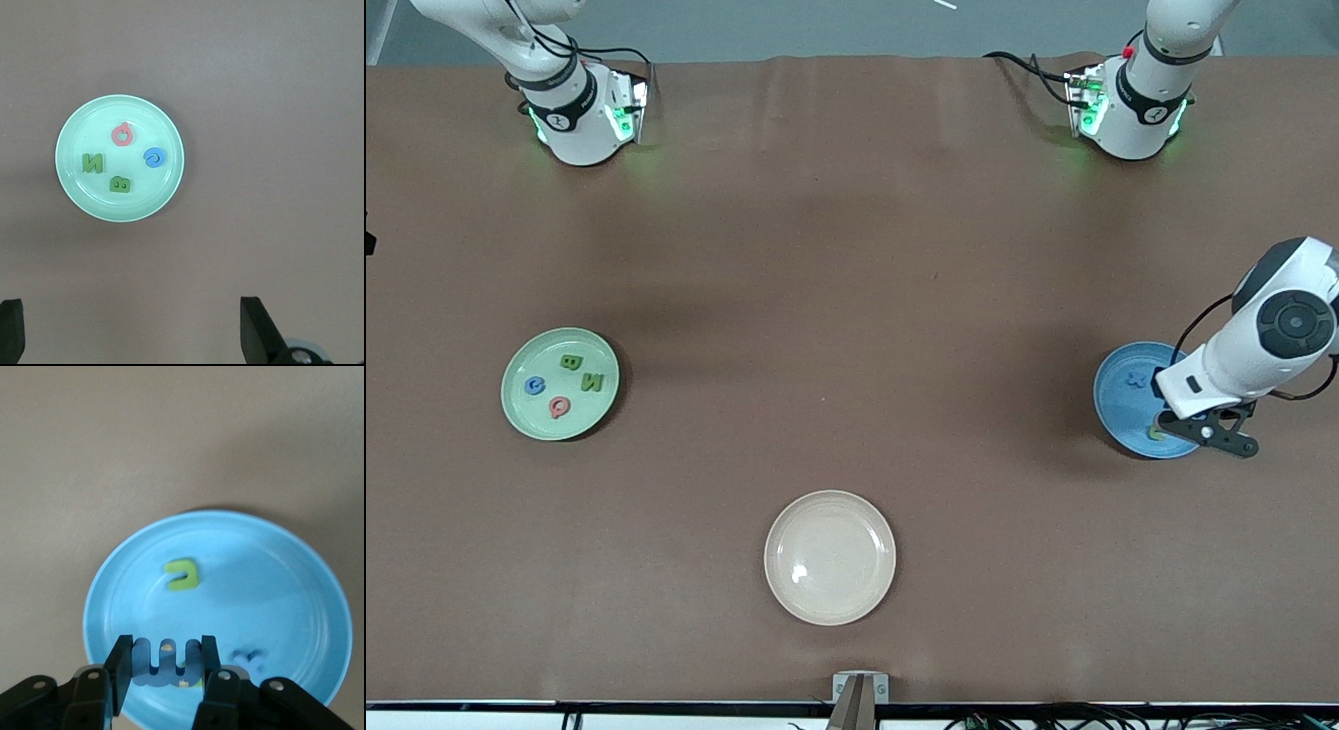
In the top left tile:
the mint plate at (x=74, y=190) depth (from camera): 58.2 cm
breadth of the mint plate at (x=74, y=190): 20.0 cm
